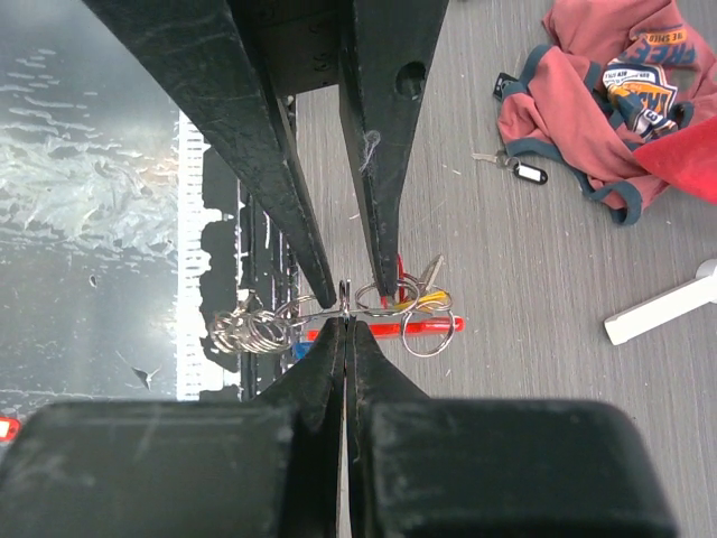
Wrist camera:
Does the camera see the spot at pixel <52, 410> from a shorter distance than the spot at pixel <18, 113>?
Yes
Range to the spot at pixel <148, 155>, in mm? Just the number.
514
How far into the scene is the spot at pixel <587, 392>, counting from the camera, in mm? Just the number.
542
